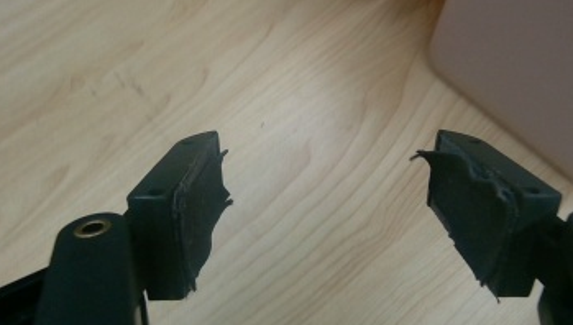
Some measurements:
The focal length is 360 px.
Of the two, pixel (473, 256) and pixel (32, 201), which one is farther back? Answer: Pixel (32, 201).
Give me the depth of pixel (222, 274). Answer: 0.206 m.
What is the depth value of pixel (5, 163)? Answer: 0.248 m.
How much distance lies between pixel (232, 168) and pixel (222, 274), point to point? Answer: 0.067 m.
